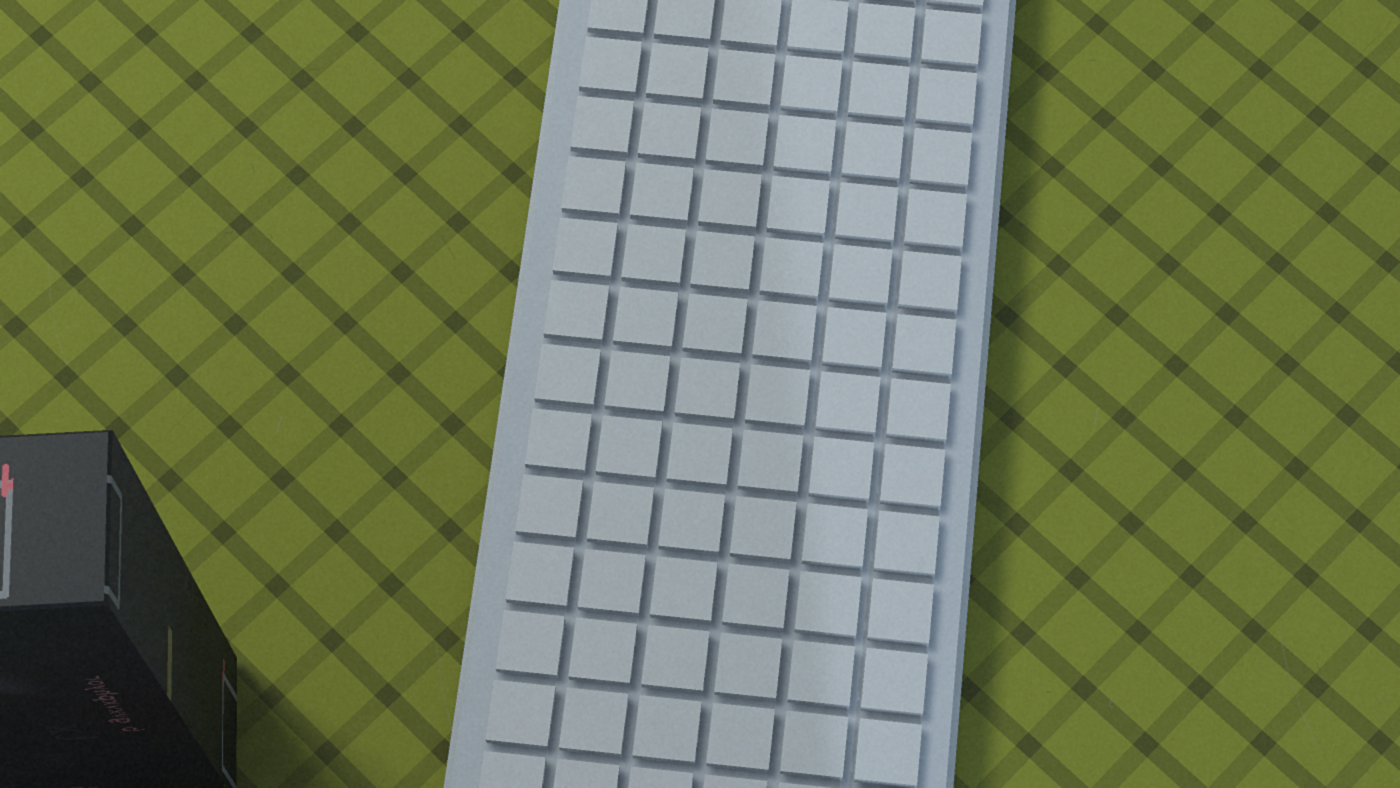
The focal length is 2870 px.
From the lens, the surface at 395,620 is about 769 mm away.
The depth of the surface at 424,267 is 808 mm.
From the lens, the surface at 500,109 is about 826 mm away.
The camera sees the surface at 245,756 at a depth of 755 mm.
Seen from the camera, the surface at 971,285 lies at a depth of 787 mm.
